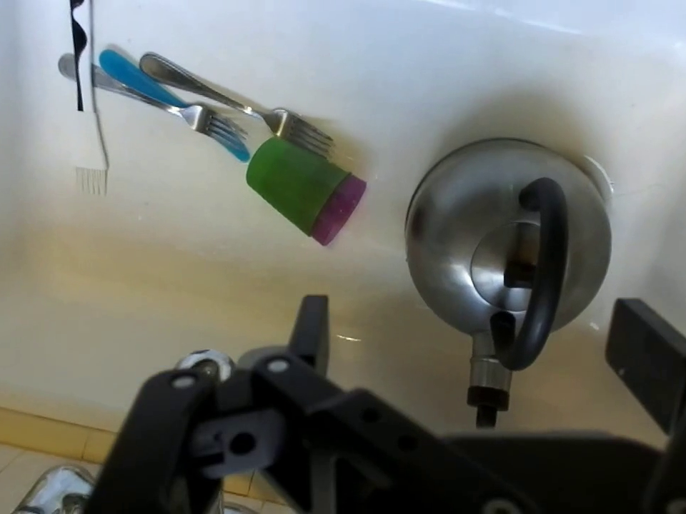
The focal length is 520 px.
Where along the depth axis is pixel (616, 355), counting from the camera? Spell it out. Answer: One hundred forty-eight millimetres.
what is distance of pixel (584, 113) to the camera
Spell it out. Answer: Four hundred ninety-four millimetres.
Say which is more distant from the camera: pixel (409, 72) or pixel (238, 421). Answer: Pixel (409, 72).
